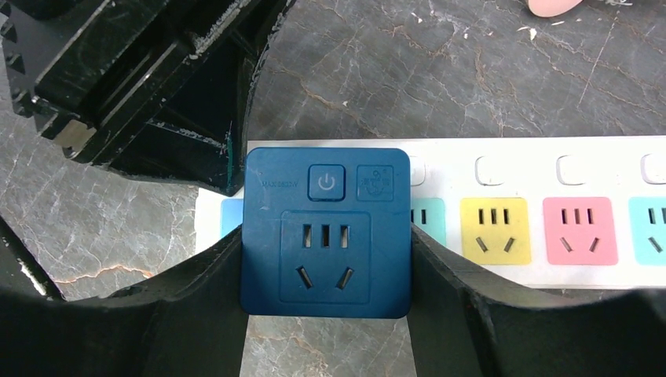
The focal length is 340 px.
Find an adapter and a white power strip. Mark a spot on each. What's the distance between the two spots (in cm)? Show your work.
Adapter: pixel (327, 231), depth ≈ 11.9 cm
White power strip: pixel (532, 169), depth ≈ 17.4 cm
Gap across the image ≈ 10.9 cm
Depth gap = 17.4 − 11.9 = 5.5 cm
Straight-line distance = √(gap across the image² + depth gap²) = √(10.9² + 5.5²) = 12.2 cm
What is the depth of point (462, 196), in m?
0.17
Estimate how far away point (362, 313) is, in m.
0.11
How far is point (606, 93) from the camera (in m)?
0.21
